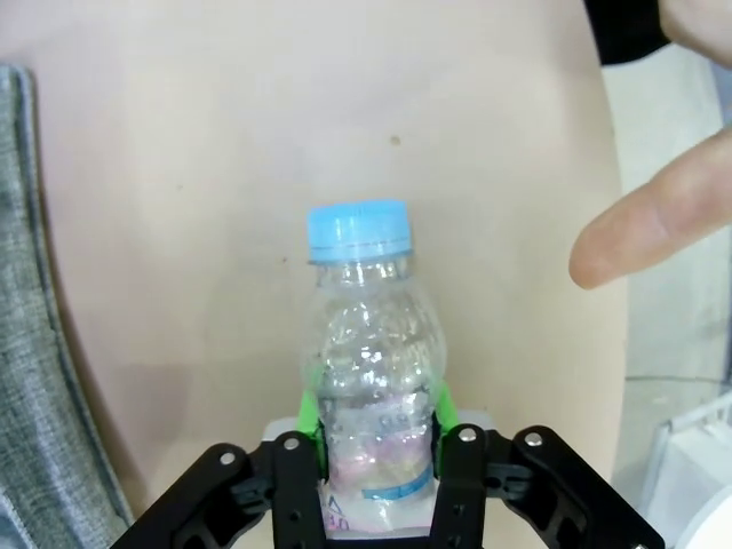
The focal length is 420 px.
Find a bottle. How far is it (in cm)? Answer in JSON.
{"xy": [374, 353], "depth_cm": 10.8}
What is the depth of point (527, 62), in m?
0.143
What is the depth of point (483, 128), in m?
0.148
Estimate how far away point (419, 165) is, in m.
0.151
